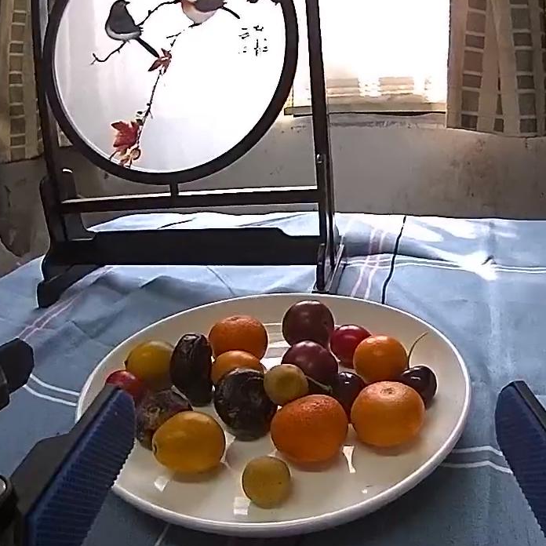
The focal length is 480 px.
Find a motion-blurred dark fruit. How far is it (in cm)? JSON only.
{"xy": [307, 322], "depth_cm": 37.2}
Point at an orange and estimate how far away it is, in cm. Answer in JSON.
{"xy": [311, 427], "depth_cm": 25.3}
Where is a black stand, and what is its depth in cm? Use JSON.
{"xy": [76, 250], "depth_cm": 56.5}
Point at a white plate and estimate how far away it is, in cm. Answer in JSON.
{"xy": [368, 477], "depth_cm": 24.7}
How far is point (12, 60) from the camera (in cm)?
103.8
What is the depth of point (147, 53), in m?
0.470
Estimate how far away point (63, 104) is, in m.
0.489
